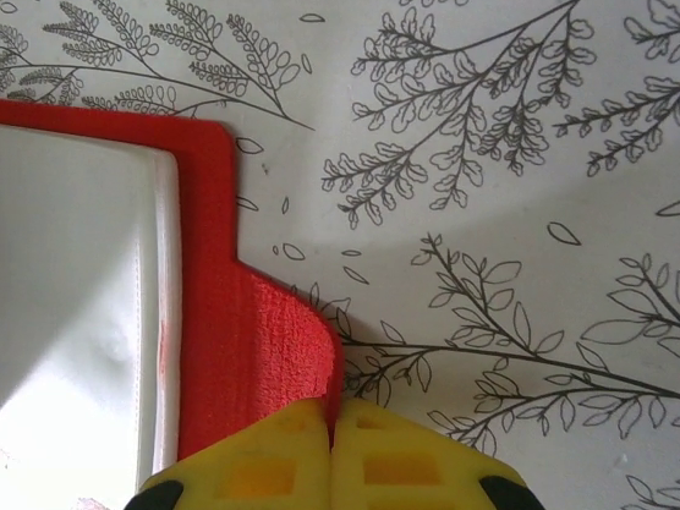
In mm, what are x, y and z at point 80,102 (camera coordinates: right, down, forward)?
(-63, -37, 112)

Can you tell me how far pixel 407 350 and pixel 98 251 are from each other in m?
0.074

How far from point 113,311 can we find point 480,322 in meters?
0.083

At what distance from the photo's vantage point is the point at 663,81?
69 millimetres

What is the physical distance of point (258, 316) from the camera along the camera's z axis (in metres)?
0.103

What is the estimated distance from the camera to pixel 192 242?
0.344 ft

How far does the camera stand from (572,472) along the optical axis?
0.086 metres

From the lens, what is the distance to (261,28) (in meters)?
0.091

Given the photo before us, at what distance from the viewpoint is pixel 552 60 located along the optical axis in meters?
0.074

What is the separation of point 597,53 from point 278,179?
59 mm

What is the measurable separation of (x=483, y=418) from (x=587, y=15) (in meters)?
0.070

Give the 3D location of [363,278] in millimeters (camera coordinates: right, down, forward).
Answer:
(5, 4, 94)

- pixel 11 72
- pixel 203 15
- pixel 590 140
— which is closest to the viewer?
pixel 590 140

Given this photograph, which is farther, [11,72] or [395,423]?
[11,72]

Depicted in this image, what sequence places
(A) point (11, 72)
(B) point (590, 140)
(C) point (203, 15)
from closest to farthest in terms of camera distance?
(B) point (590, 140)
(C) point (203, 15)
(A) point (11, 72)

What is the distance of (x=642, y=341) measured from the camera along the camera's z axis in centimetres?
7.8

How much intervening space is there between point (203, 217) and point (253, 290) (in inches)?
0.76

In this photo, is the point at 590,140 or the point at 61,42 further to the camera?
the point at 61,42

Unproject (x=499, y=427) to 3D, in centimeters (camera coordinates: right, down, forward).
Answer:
(3.0, 3.2, 9.0)

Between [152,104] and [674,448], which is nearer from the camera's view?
[674,448]

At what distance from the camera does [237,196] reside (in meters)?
0.101

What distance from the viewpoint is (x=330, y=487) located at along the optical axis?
0.063 metres

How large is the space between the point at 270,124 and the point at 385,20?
2.9cm
